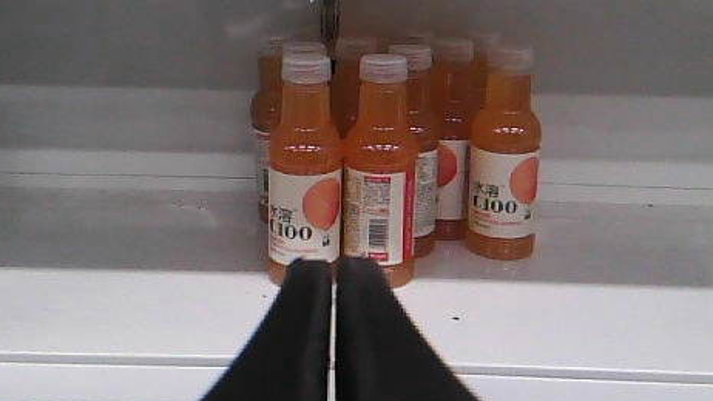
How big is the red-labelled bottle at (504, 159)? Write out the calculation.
True span ≈ 19.5 cm
Endpoints: (498, 258), (511, 47)
Span in the image = √((511 - 498)² + (258 - 47)²) = 211 px
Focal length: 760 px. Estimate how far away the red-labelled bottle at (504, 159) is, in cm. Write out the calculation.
Depth = focal length × true span / span in the image = 760 × 19.5 / 211 = 70.2 cm
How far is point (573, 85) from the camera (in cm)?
83.5
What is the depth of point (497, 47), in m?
0.700
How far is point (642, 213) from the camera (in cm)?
82.7
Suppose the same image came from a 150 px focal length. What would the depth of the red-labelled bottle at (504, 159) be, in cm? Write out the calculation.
Depth = focal length × true span / span in the image = 150 × 19.5 / 211 = 13.9 cm
